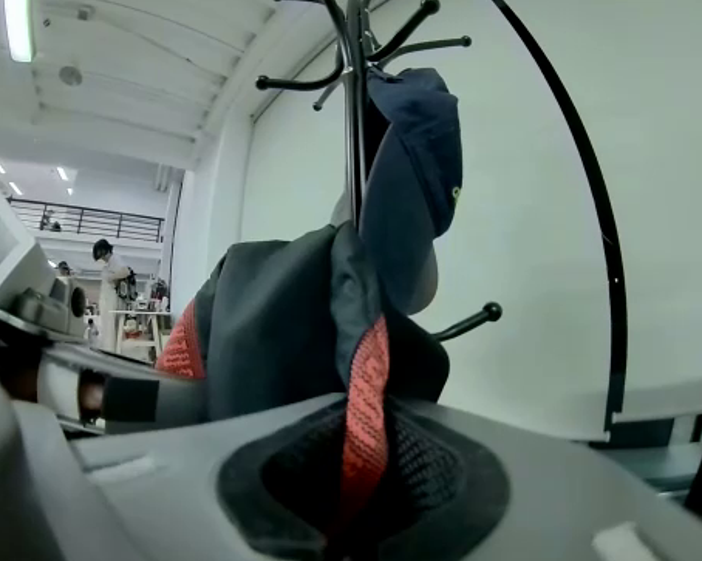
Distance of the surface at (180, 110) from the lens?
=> It's roughly 175.4 cm from the lens.
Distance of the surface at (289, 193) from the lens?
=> It's roughly 109.2 cm from the lens.
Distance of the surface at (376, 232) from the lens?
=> It's roughly 14.9 cm from the lens.
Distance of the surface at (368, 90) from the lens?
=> It's roughly 19.3 cm from the lens.
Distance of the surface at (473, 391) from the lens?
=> It's roughly 46.8 cm from the lens.
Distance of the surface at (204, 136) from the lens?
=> It's roughly 195.9 cm from the lens.
